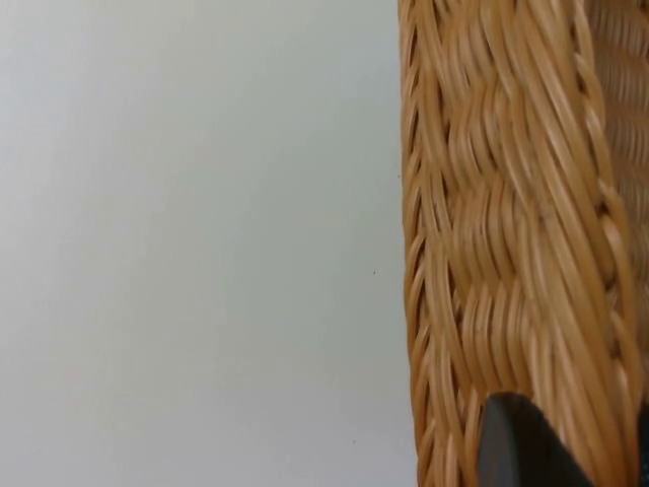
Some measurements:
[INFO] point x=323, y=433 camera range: 286 millimeters
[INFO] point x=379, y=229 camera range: 312 millimeters
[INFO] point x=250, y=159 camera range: 297 millimeters
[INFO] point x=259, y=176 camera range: 297 millimeters
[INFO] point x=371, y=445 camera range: 292 millimeters
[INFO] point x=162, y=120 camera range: 287 millimeters
